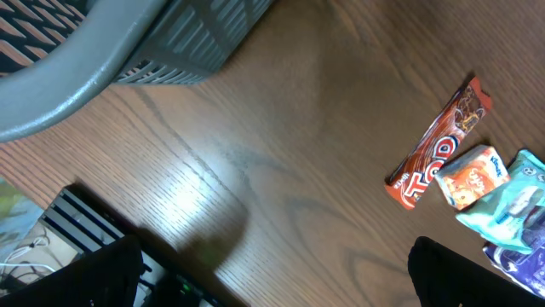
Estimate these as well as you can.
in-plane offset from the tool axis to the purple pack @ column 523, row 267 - right by 30.1 cm, down by 19.6 cm
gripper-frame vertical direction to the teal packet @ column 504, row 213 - down
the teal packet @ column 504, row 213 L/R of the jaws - right
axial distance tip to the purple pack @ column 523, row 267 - 16.7 cm
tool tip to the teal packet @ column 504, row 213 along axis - 19.8 cm
